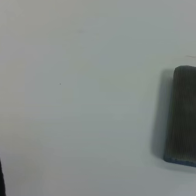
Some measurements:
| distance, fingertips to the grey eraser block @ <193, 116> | 220 millimetres |
